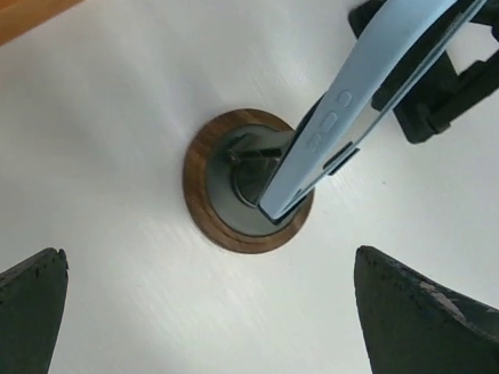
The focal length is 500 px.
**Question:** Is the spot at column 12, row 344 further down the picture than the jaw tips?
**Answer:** yes

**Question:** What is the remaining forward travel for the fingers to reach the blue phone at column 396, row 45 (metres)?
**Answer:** 0.023

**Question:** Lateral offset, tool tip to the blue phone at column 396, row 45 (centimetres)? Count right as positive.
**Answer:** +4.6

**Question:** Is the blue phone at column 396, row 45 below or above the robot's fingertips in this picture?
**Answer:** above

